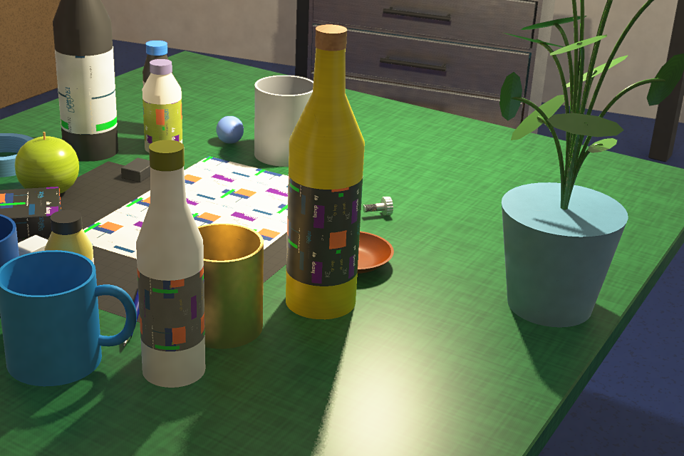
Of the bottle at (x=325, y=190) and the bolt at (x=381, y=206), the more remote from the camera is the bolt.
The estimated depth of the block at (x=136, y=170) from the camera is 1.39 m.
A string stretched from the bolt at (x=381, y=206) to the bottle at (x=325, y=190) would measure 0.29 m.
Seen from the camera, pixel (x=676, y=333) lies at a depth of 2.26 m.
